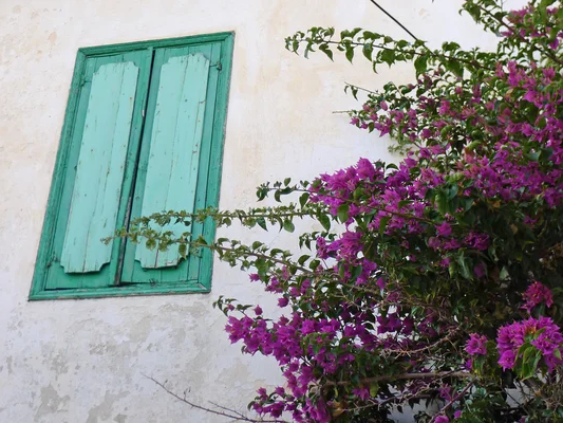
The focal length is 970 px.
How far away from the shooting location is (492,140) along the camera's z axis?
2922 mm

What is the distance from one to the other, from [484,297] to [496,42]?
1784mm

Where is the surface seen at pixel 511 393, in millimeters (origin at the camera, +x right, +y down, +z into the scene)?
(781, 618, 3281)

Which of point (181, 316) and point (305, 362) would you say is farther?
point (181, 316)

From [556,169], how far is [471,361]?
0.61 m

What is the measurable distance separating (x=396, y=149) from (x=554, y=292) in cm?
154

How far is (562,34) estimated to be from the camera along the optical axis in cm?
276

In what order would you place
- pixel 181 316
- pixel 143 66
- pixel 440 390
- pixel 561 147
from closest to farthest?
pixel 561 147, pixel 440 390, pixel 181 316, pixel 143 66

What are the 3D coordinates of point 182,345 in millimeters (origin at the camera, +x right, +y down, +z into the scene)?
(-403, 542, 3910)

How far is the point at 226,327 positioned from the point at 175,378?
2.48 feet

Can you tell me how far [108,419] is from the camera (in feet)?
12.5

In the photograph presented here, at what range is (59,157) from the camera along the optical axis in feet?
15.0

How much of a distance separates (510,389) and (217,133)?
188 cm

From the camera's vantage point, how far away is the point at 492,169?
2560 millimetres

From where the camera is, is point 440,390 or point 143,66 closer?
point 440,390

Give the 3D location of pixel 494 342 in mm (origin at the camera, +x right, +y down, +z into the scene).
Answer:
(604, 369, 2740)

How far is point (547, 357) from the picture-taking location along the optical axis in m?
2.31

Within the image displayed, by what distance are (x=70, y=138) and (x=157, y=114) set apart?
1.49 ft

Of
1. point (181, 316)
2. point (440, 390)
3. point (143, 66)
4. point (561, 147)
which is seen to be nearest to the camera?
point (561, 147)

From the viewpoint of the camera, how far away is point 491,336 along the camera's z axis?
2889mm

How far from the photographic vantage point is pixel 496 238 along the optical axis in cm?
267

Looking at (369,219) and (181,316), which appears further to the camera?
(181,316)

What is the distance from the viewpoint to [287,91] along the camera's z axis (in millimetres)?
4520
